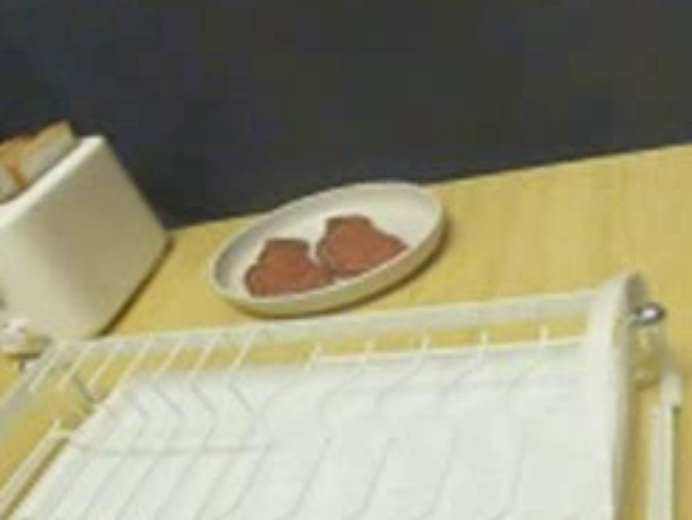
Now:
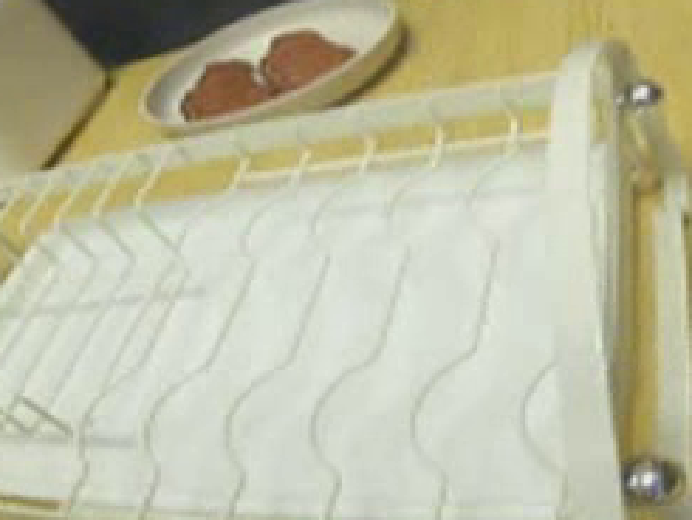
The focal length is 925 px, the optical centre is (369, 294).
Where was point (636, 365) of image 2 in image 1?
[633, 519]
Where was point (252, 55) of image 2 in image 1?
[309, 234]
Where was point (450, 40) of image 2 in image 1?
[486, 236]
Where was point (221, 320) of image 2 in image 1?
[288, 465]
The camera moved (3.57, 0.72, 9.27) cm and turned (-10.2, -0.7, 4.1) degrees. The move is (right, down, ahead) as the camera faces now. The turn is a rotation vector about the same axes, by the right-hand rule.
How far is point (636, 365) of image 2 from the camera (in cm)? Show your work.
Match in image 1: (633, 519)
Lens distortion: too large to triangulate
Depth by eye ≈ 33.0 cm
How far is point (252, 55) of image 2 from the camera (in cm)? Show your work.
Match in image 1: (309, 234)
Lens distortion: too large to triangulate
Depth by eye ≈ 67.4 cm
